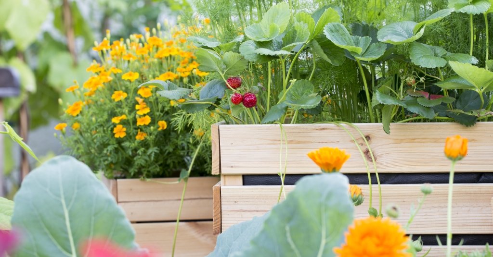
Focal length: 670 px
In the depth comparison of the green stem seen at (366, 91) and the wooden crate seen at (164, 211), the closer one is the green stem.
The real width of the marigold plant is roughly 0.4 m.
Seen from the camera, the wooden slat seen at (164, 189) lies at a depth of 1.5 m.
